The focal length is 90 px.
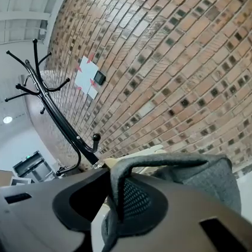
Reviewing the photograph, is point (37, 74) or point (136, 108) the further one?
point (136, 108)

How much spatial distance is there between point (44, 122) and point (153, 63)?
2.87 metres

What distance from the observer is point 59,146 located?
6.770 ft

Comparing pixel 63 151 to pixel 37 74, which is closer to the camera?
pixel 37 74

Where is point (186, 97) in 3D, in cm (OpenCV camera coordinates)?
(35.3, -16.2, 46.5)

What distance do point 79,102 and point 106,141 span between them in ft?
1.75

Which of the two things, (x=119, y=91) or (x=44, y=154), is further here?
(x=44, y=154)

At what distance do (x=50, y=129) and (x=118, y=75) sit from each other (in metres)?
2.35

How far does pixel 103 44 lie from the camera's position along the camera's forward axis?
19.61 inches

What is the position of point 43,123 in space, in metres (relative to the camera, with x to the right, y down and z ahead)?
(-2.506, -0.085, 2.053)

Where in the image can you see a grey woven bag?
[204, 178]

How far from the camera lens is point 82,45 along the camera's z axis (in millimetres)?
553

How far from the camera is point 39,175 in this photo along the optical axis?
288.9 centimetres

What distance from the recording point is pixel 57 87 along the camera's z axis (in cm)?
31.8

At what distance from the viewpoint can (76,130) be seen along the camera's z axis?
3.867 feet

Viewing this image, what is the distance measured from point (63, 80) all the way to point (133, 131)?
39.35 inches

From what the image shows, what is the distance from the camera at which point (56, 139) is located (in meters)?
1.96

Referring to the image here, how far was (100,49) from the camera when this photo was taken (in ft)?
1.71
